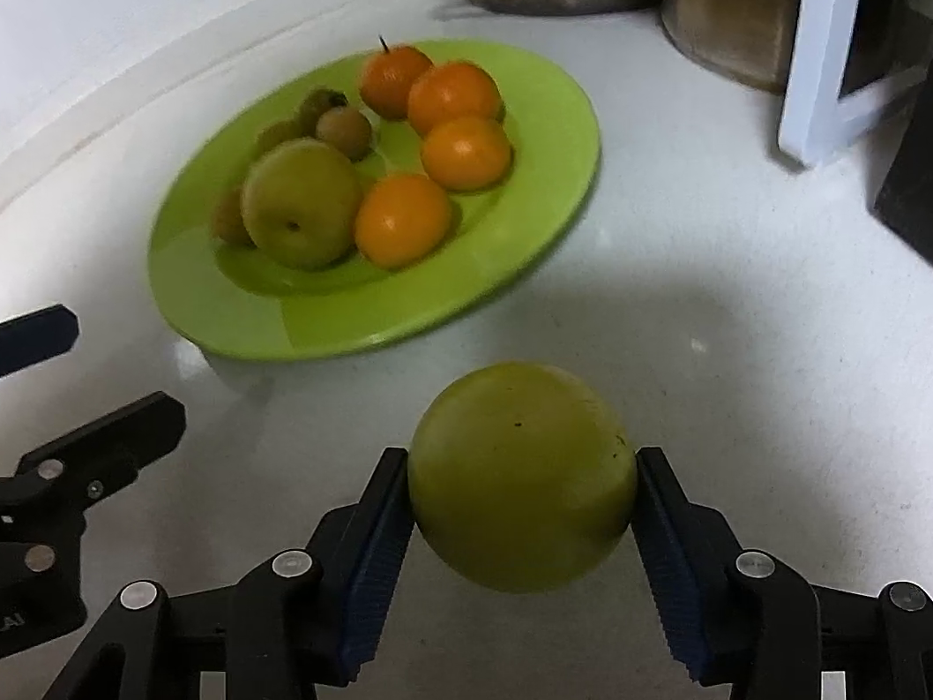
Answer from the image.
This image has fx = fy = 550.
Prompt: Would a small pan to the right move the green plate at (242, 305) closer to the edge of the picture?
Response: yes

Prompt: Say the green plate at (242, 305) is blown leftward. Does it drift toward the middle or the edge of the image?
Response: the edge

